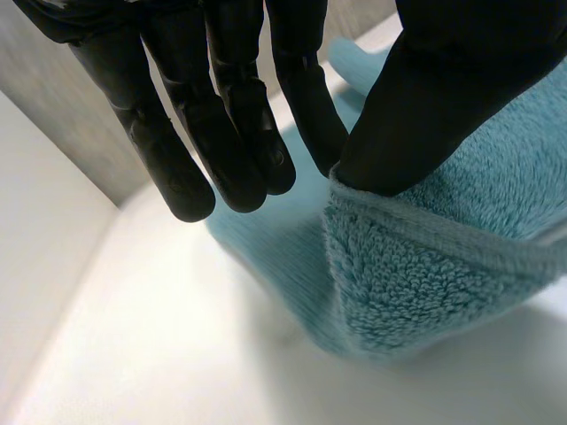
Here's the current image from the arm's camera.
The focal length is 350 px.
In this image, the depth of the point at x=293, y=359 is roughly 159 millimetres.
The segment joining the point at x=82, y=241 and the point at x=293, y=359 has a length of 474 millimetres.
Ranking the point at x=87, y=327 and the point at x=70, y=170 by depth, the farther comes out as the point at x=70, y=170.
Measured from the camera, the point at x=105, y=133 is 644 millimetres away.
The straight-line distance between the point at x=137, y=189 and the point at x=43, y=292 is 333 millimetres.
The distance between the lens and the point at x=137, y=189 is 697 millimetres.
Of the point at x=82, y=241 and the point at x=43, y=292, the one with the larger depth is the point at x=82, y=241.
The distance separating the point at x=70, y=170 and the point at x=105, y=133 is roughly 92 millimetres.
